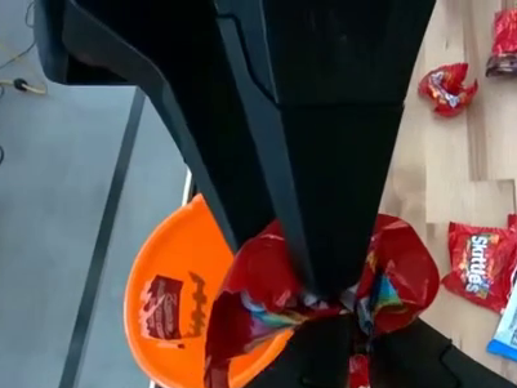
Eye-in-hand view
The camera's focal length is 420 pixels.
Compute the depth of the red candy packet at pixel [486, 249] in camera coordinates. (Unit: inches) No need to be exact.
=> 16 in
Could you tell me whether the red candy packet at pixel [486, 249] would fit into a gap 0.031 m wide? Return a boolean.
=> false
